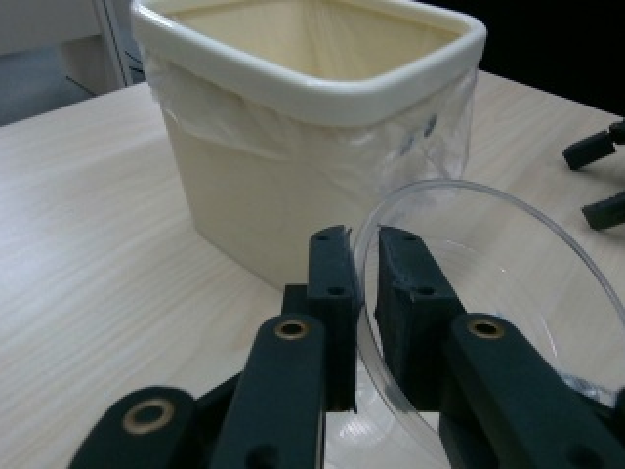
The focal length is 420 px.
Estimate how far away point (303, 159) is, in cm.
19.3
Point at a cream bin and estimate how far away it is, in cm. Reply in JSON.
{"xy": [307, 118], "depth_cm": 17.3}
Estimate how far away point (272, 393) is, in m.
0.056
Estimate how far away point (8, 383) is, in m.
0.222
